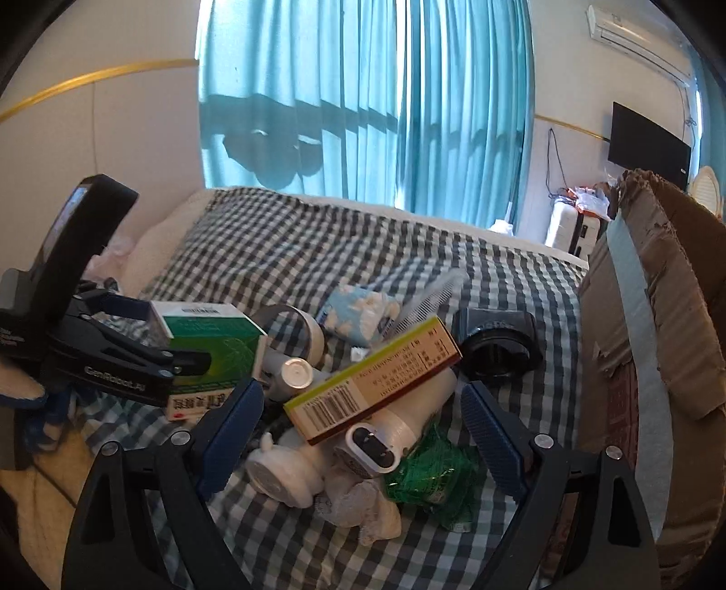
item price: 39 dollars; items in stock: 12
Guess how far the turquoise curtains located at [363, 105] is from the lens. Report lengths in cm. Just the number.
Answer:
130.3
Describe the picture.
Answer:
Black grippers surround a pile of small boxes, packets and other items on a black-and-white checkered cloth, in a room with turquoise curtains.
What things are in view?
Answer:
Cardboard boxes, a roll of tape, a blue packet, crumpled green plastic, white tissue, a checkered cloth, curtains, a screen, an air conditioner and black grippers are in view.
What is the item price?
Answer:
39 dollars
